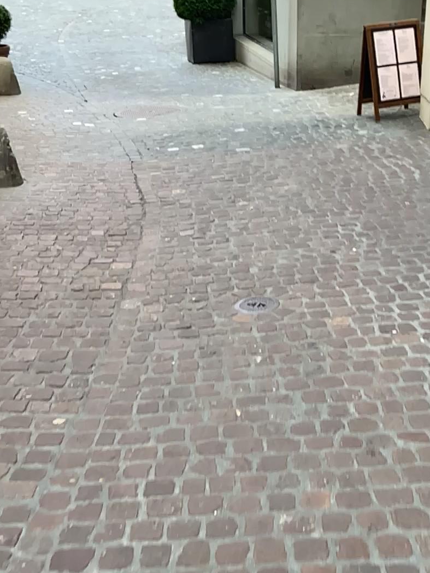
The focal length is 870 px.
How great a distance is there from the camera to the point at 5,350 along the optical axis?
3.59 meters

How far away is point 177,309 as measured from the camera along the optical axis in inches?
156

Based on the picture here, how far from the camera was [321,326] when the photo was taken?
12.1 feet

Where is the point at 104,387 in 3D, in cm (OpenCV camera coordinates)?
(-41, 37, 326)

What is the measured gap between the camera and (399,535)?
7.60 feet

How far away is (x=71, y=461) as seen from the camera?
2783mm

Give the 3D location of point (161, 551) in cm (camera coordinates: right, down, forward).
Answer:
(-14, 70, 233)

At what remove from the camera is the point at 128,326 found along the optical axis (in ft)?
12.5

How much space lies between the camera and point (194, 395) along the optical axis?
3169mm

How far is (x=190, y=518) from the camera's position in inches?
96.9

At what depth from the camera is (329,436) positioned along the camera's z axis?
284 centimetres
